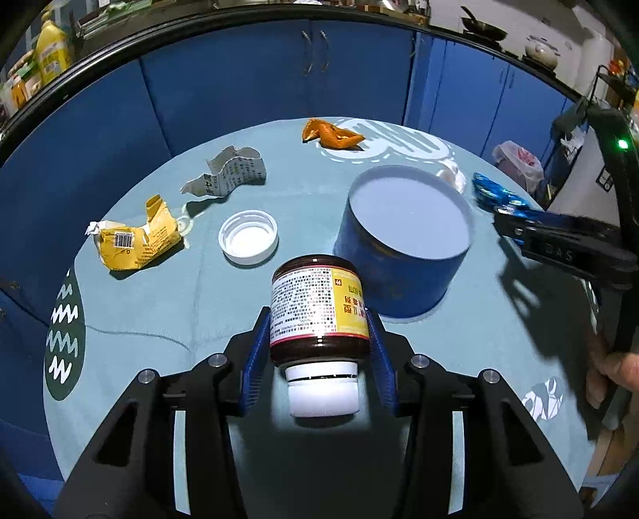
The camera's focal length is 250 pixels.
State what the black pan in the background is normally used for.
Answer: It is used for cooking or frying food on a stove.
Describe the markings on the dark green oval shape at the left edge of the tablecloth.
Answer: White and pale zigzag lines
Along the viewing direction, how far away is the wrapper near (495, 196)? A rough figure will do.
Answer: about 18 cm
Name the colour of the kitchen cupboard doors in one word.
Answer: Blue
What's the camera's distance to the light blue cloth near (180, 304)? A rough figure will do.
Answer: about 14 cm
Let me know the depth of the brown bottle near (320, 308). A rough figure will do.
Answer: about 9 cm
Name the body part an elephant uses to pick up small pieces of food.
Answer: Its trunk
